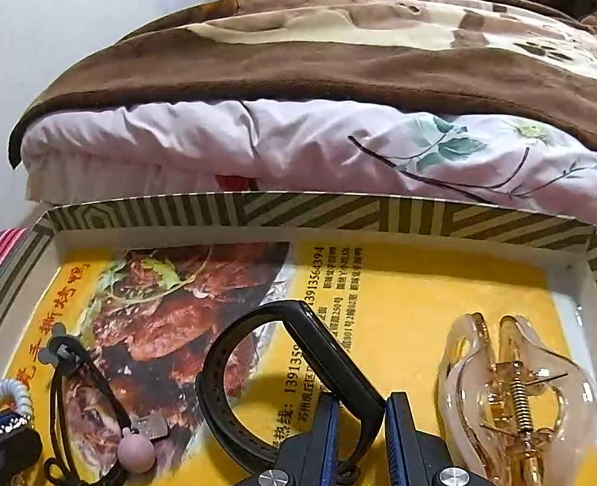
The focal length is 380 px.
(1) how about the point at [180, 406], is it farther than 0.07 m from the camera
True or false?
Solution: true
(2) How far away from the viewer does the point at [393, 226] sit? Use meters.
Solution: Maybe 0.177 m.
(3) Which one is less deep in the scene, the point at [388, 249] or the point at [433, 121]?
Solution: Going with the point at [388, 249].
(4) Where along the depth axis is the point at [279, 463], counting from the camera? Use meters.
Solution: Maybe 0.078 m.
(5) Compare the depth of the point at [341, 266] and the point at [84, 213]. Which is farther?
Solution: My answer is the point at [84, 213].
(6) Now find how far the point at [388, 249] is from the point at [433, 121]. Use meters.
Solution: Best guess: 0.269 m.
